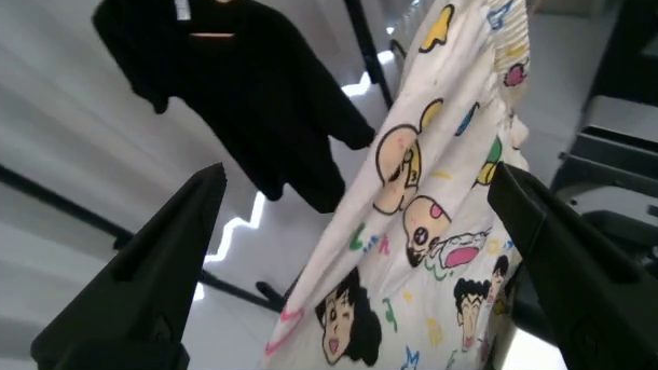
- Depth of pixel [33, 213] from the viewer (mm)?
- 928 mm.
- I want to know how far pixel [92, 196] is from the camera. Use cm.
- 104.3 cm.
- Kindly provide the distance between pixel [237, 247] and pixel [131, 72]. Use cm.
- 85.8 cm.
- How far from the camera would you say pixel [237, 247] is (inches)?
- 53.7 in.
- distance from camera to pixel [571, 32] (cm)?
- 138.9 cm.
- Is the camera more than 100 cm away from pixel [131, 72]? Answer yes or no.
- No.
